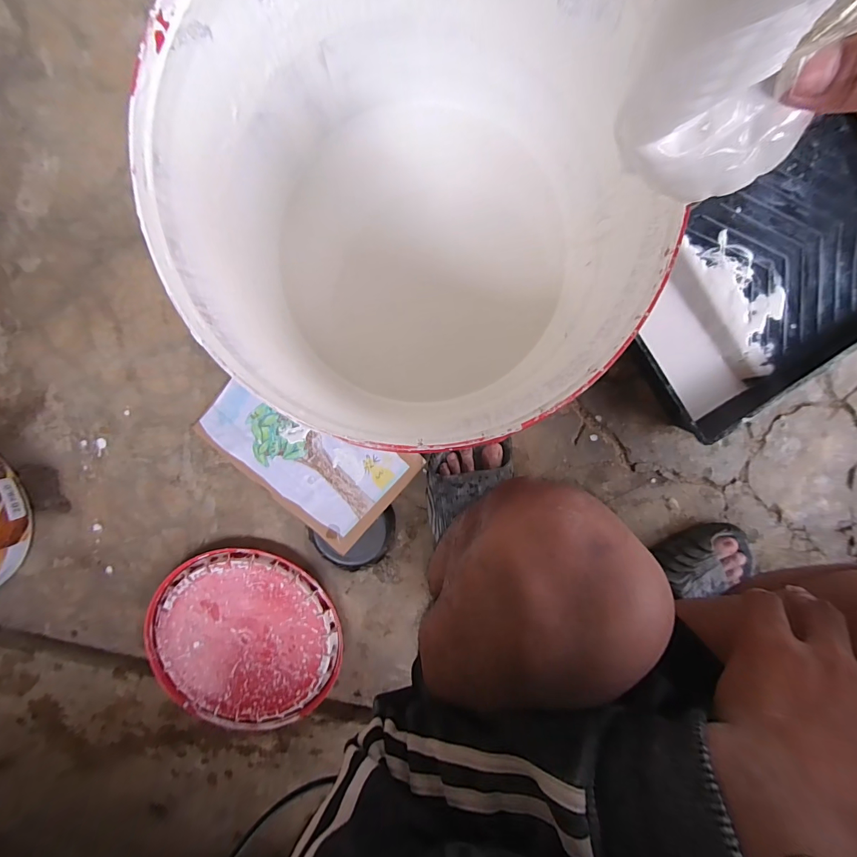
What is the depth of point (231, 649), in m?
0.622
